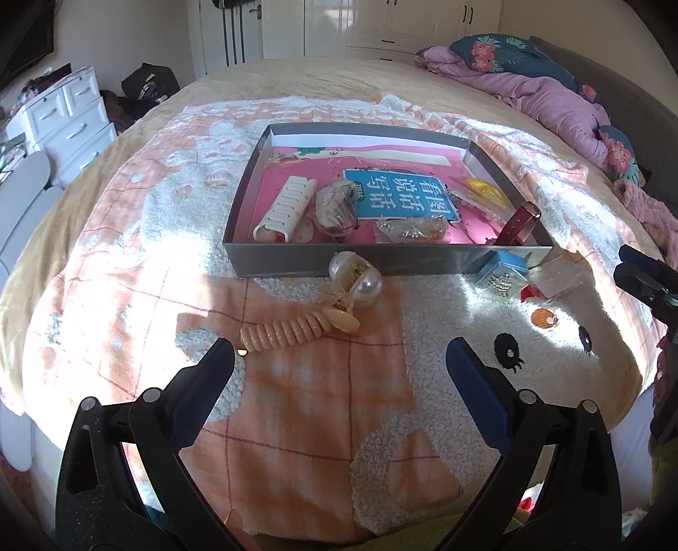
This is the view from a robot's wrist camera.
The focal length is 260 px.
<question>Which is nearer to the camera, would you say: the spot at pixel (298, 76) or the grey tray seen at (296, 261)?</question>
<answer>the grey tray seen at (296, 261)</answer>
<question>Distance of the spot at pixel (136, 250) relative to the spot at pixel (493, 424) in inches? Roughly is fine.</question>
<answer>12 inches</answer>
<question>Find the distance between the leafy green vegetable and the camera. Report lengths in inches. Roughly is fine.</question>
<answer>I can't find the leafy green vegetable in this picture.</answer>
<question>Can you tell me whether the spot at pixel (290, 154) or the spot at pixel (193, 299) is closer to the camera?</question>
<answer>the spot at pixel (193, 299)</answer>
<question>Find any blanket. Give the pixel, then the depth in inches.</question>
<answer>(297, 424), 5 inches</answer>
